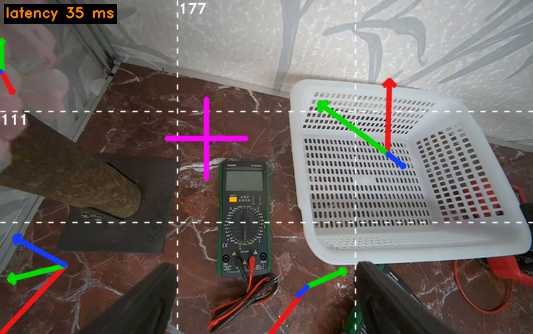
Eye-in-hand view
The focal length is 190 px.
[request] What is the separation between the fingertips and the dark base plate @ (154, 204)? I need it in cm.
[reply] 27.7
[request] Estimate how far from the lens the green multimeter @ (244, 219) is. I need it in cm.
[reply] 29.2
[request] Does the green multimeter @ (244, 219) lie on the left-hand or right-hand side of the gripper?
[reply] left
